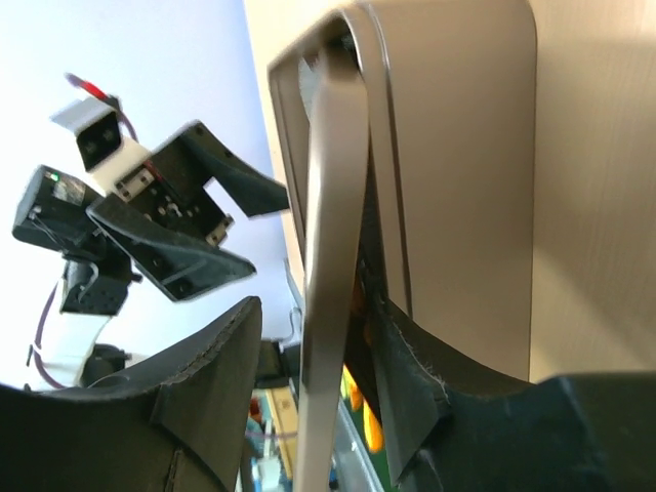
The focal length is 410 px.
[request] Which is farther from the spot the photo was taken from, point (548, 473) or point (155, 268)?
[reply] point (155, 268)
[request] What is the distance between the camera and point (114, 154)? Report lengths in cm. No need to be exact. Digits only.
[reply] 33
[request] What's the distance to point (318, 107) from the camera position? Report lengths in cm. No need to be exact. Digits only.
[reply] 11
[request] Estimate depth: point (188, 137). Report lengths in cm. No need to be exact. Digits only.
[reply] 35
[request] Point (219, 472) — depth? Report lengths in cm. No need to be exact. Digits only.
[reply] 9
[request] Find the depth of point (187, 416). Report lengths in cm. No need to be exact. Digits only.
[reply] 7
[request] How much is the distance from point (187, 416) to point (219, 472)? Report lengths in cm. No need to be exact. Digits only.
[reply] 3
